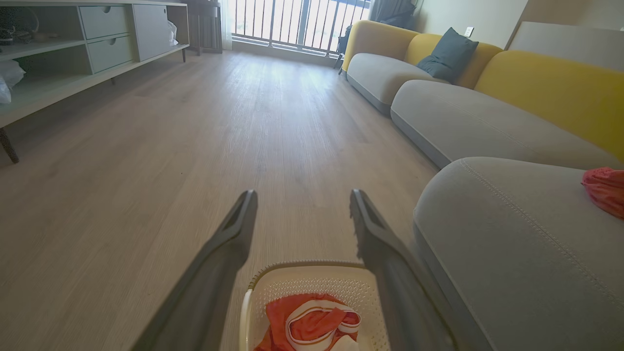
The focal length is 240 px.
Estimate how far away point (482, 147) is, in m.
0.976
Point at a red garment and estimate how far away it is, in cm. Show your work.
Location: (321, 323)
Endpoints: (269, 322), (359, 322)
Apparent size = 359 - 269 = 90 px
Real size ~ 18.7 cm
Depth = focal length * real size / apparent size = 240 * 18.7 / 90 = 49.9 cm
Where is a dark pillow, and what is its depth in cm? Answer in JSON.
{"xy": [445, 64], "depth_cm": 170.6}
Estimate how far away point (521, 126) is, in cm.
93.7
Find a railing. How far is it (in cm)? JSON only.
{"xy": [295, 25], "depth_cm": 321.7}
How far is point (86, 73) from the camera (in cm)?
106.2
